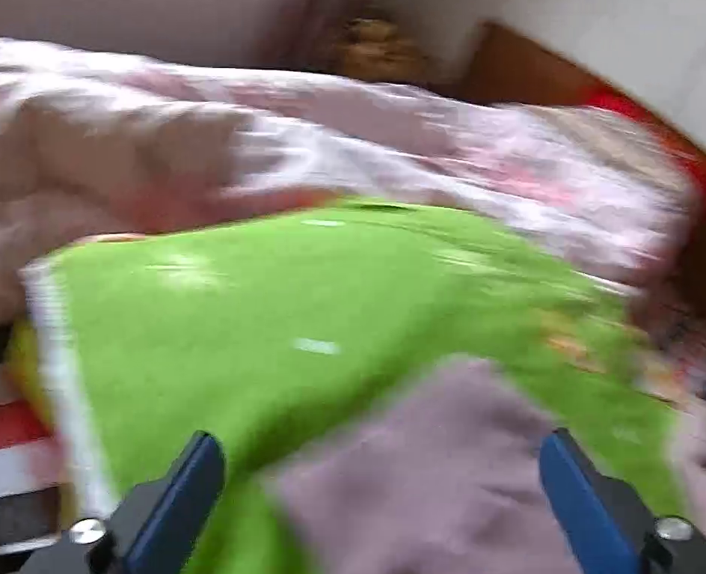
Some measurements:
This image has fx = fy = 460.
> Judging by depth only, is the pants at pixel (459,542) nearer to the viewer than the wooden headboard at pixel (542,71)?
yes
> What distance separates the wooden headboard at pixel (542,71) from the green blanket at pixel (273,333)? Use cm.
173.8
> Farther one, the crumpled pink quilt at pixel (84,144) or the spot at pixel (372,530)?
crumpled pink quilt at pixel (84,144)
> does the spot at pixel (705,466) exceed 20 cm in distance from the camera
yes
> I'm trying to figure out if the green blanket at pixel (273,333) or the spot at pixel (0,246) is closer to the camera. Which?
green blanket at pixel (273,333)
